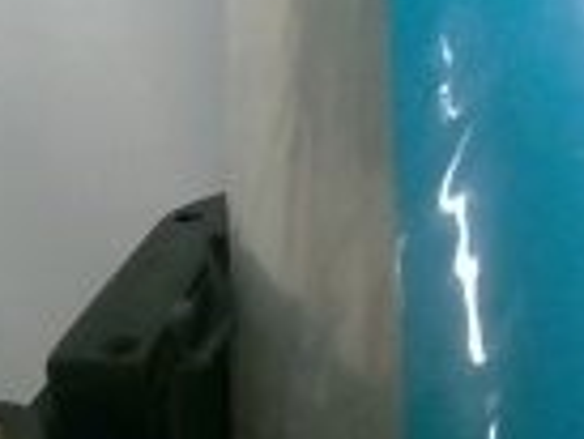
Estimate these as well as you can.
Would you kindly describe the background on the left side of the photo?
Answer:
The background on the left is a plain, pale grey surface.
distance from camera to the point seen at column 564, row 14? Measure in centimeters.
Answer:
About 6.2 cm.
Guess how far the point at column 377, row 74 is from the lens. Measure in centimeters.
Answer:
About 6.7 cm.
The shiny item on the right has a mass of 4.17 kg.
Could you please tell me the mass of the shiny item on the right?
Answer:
The shiny item on the right has a mass of 4.17 kg.
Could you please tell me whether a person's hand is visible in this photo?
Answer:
No, there isn't one visible.
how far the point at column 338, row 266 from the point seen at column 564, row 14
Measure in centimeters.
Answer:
About 2.5 cm.
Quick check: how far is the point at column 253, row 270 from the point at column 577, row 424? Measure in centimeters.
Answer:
About 3.0 cm.
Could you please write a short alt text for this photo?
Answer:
A blurry close-up of a dark gripper part beside a greyish-beige strip and a shiny blue surface.
